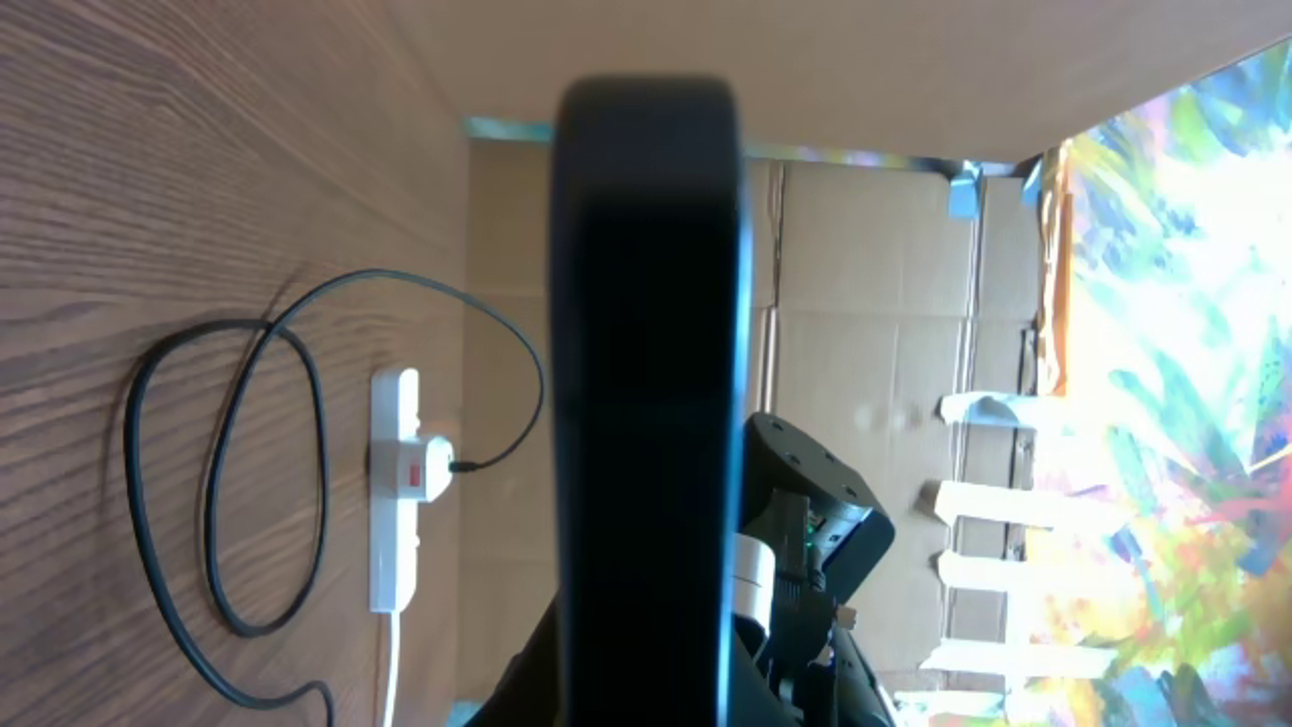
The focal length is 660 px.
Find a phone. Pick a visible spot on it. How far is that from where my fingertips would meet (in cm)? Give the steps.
Where the fingertips would meet: pixel (640, 597), depth ~ 9.5 cm
Phone: pixel (647, 364), depth ~ 4.9 cm
Forward = object depth - fingertip depth = 4.9 - 9.5 = -4.6 cm
Right of the fingertips ~ 0.1 cm
Down from the fingertips ~ -3.4 cm
Straight-line distance = sqrt(forward**2 + right**2 + down**2) = sqrt((-4.6)**2 + 0.1**2 + (-3.4)**2) = 5.7 cm
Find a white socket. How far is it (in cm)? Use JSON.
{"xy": [406, 489], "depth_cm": 53.2}
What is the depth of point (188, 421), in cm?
29.1
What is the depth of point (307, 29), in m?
0.395
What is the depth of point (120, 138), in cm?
24.3
